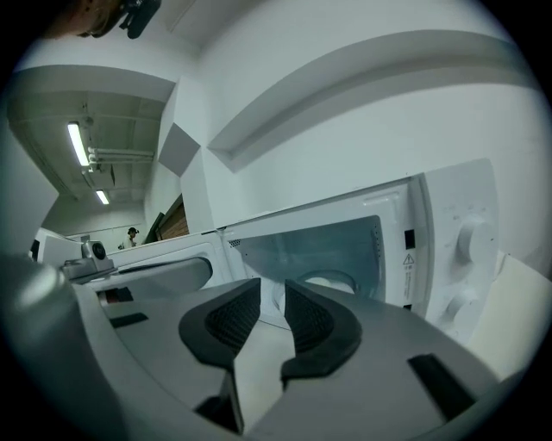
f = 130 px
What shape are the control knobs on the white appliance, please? The control knobs are round.
If I'm looking through this camera, how far away is the spot at (333, 279), in cm? Answer in JSON. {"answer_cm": 31.0}
the surface at (350, 266) vs the surface at (323, 210), which is further away
Answer in JSON. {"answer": "surface at (350, 266)"}
How far back from the lens is the surface at (351, 178), in cm? Answer in JSON. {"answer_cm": 41.4}
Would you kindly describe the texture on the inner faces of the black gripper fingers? They have a ridged, grid-like texture.
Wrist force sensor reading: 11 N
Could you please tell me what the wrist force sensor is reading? The wrist force sensor is reading 11 N.
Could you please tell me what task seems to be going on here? The gripper seems to be working at a white microwave whose door is open.
